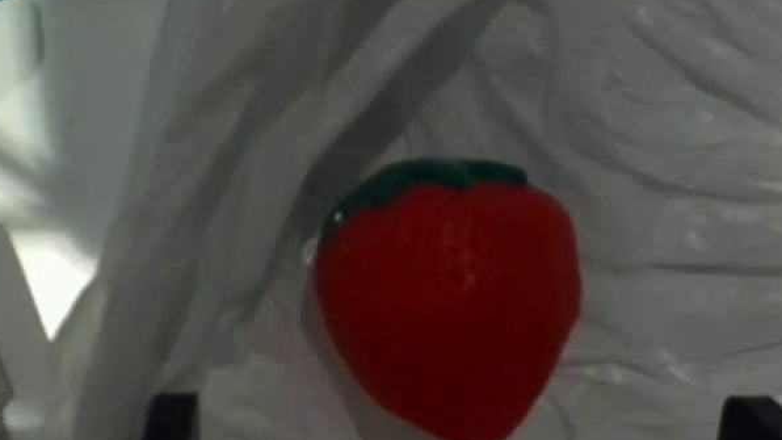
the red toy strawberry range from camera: 15.5 cm
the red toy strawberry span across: 4.5 cm
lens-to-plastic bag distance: 18.0 cm
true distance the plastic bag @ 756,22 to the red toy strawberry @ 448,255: 8.1 cm
